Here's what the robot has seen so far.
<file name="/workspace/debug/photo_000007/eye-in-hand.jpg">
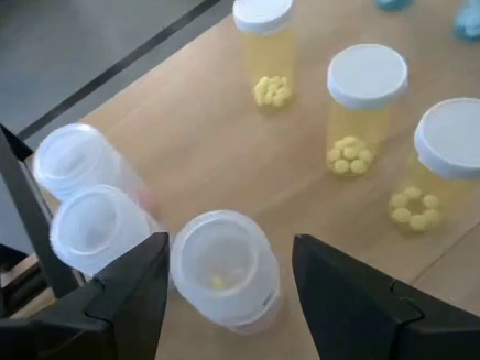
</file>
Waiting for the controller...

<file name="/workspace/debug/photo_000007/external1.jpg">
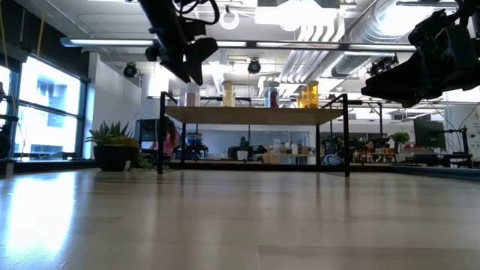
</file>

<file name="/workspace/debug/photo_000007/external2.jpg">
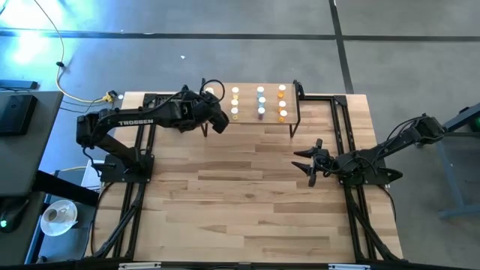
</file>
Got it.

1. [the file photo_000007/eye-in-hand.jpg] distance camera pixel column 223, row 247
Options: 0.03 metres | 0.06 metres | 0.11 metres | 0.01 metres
0.11 metres
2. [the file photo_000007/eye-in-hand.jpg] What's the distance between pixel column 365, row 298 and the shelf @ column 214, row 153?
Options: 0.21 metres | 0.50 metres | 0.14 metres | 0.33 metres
0.14 metres
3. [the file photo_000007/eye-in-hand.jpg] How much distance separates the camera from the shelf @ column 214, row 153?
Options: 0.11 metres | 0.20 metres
0.20 metres
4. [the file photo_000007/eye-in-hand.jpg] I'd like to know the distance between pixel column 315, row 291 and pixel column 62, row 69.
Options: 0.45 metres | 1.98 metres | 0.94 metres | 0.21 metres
1.98 metres
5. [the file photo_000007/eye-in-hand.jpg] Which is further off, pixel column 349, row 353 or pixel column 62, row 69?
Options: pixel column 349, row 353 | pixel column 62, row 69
pixel column 62, row 69
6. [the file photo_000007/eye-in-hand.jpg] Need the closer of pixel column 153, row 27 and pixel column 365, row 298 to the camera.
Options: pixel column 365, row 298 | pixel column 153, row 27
pixel column 365, row 298
